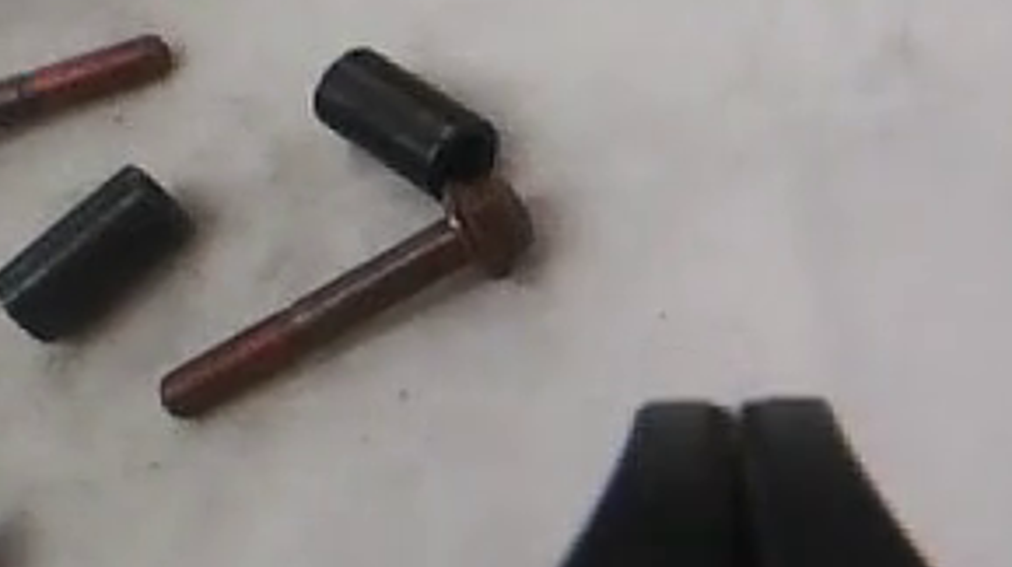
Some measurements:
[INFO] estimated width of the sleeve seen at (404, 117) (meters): 0.017
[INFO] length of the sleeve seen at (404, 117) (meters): 0.038
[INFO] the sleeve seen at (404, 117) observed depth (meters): 0.324
